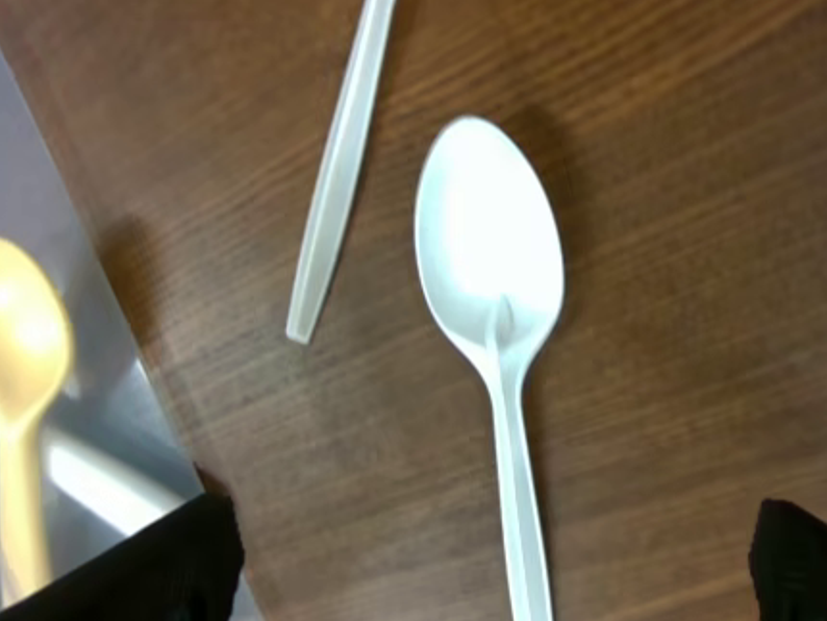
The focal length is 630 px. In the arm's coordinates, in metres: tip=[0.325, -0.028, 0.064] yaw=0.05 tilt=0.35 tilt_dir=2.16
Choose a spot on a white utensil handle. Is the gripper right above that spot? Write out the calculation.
White utensil handle: at (514, 473)
Spot straight below the gripper: (546, 392)
Gap right in the picture ≈ -0.008 m
Gap up in the picture ≈ -0.024 m
Picture right, in the arm's axes = (cos(yaw), sin(yaw)) = (cos(0.05), sin(0.05)) = (0.999, 0.050)
Picture up, in the arm's axes = (-sin(yaw), cos(yaw)) = (-0.050, 0.999)
Move = gap right × picture right + gap up × picture up = -0.008 × (0.999, 0.050) + (-0.024) × (-0.050, 0.999) = (-0.007, -0.024) m
Goal = tip + move = (0.325, -0.028) + (-0.007, -0.024) = (0.318, -0.052) m
Length of the move = √((-0.007)² + (-0.024)²) = 0.025 m
Lined up (within 0.02 m)? 0.025 ≥ 0.02, so no
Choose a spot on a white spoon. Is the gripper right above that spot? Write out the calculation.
White spoon: at (489, 254)
Spot straight below the gripper: (546, 392)
Gap right in the picture ≈ -0.014 m
Gap up in the picture ≈ 0.037 m
Picture right, in the arm's axes = (cos(yaw), sin(yaw)) = (cos(0.05), sin(0.05)) = (0.999, 0.050)
Picture up, in the arm's axes = (-sin(yaw), cos(yaw)) = (-0.050, 0.999)
Move = gap right × picture right + gap up × picture up = -0.014 × (0.999, 0.050) + 0.037 × (-0.050, 0.999) = (-0.016, 0.036) m
Goal = tip + move = (0.325, -0.028) + (-0.016, 0.036) = (0.309, 0.008) m
Length of the move = √((-0.016)² + 0.036²) = 0.039 m
Lined up (within 0.02 m)? 0.039 ≥ 0.02, so no
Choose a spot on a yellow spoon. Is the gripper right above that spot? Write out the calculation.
Yellow spoon: at (24, 316)
Spot straight below the gripper: (546, 392)
Gap right in the picture ≈ -0.151 m
Gap up in the picture ≈ 0.017 m
Picture right, in the arm's axes = (cos(yaw), sin(yaw)) = (cos(0.05), sin(0.05)) = (0.999, 0.050)
Picture up, in the arm's axes = (-sin(yaw), cos(yaw)) = (-0.050, 0.999)
Move = gap right × picture right + gap up × picture up = -0.151 × (0.999, 0.050) + 0.017 × (-0.050, 0.999) = (-0.152, 0.009) m
Goal = tip + move = (0.325, -0.028) + (-0.152, 0.009) = (0.173, -0.019) m
Length of the move = √((-0.152)² + 0.009²) = 0.152 m
Lined up (within 0.02 m)? 0.152 ≥ 0.02, so no
